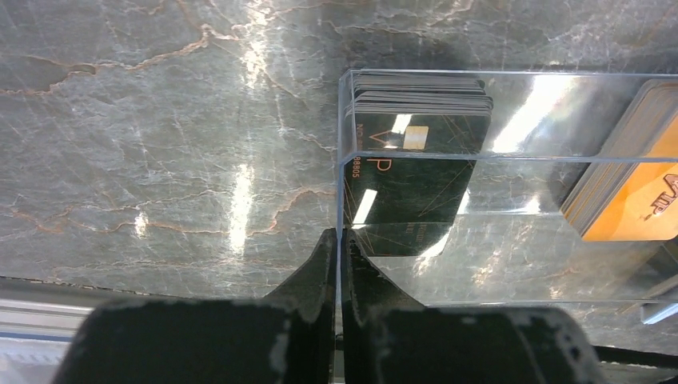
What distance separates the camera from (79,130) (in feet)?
0.56

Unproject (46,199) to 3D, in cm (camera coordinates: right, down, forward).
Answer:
(-17.5, 0.3, 20.1)

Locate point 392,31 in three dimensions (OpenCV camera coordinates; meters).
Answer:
(0.020, -0.066, 0.141)

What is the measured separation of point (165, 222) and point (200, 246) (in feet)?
0.10

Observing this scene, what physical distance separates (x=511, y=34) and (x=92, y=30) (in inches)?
6.70

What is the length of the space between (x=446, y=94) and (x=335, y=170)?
0.08m

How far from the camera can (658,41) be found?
0.15 m

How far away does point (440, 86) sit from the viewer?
13.9 cm

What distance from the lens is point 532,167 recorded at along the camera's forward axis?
0.19 meters

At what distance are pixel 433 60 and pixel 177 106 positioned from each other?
11.9cm

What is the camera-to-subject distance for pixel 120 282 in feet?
0.87

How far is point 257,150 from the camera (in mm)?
180

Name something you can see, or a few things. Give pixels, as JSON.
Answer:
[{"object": "clear plastic box", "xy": [511, 240]}]

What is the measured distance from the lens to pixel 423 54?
14.7 cm

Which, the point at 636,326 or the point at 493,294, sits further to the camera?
the point at 636,326

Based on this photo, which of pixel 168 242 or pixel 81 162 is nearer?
pixel 81 162

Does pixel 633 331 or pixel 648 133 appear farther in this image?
pixel 633 331

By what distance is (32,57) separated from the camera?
144 mm
